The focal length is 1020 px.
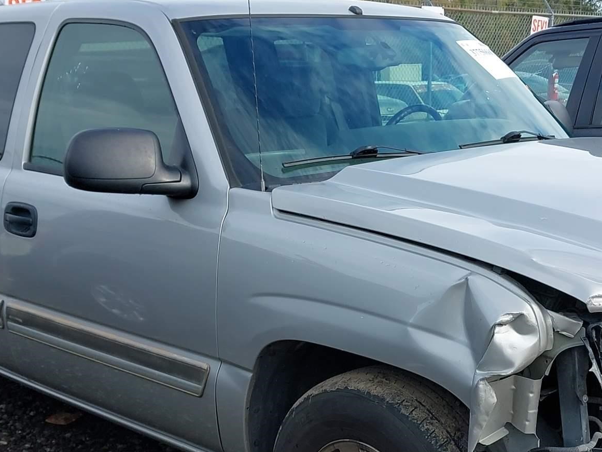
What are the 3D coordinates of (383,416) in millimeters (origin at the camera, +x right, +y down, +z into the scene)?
(218, 501, 2647)

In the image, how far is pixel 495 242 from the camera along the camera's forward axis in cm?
255

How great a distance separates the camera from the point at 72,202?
377cm

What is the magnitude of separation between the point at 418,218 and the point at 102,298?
140 cm

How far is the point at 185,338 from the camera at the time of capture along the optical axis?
337 cm

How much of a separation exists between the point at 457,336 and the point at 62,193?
1.89 m

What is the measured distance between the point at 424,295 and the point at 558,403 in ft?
1.44

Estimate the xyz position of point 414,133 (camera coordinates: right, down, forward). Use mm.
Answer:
(405, -325, 3668)

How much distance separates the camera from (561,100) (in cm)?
681

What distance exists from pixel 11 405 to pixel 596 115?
3911mm

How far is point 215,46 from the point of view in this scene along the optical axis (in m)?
3.62

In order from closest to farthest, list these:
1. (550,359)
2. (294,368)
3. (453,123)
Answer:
(550,359)
(294,368)
(453,123)

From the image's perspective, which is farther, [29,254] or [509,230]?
[29,254]

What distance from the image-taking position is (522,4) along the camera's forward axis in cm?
2690

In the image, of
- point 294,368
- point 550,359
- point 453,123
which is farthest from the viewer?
point 453,123

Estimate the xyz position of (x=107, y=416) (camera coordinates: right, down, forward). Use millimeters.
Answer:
(-742, 731, 3910)

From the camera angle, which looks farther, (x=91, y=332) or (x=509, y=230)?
(x=91, y=332)

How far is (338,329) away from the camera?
2.80 meters

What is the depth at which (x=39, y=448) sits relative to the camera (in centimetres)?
470

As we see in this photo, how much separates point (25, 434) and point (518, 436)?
3072 millimetres

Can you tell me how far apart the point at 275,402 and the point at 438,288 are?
908mm

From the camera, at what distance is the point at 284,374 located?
3.21 m
